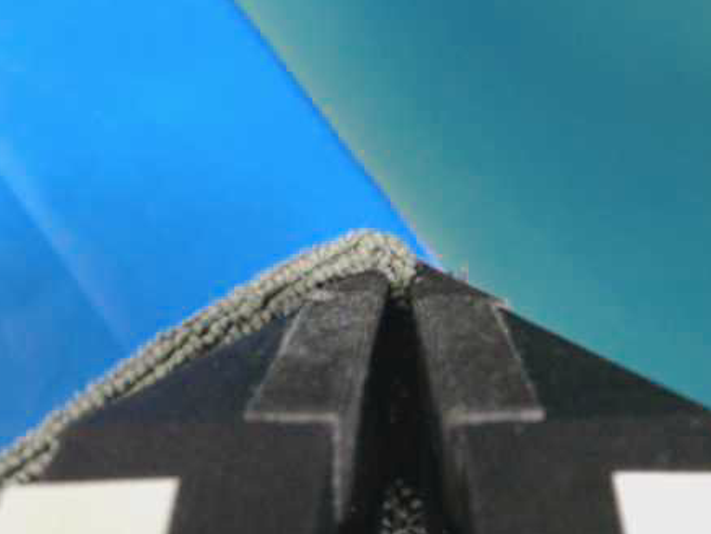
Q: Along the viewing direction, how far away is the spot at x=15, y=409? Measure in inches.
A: 15.2 in
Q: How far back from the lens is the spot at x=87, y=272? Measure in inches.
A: 16.2 in
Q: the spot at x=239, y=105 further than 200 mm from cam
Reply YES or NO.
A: YES
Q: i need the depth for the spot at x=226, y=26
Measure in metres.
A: 0.472 m
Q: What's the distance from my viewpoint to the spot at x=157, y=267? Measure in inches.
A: 16.3 in
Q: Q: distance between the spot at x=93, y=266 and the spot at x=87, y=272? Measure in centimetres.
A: 0.4 cm
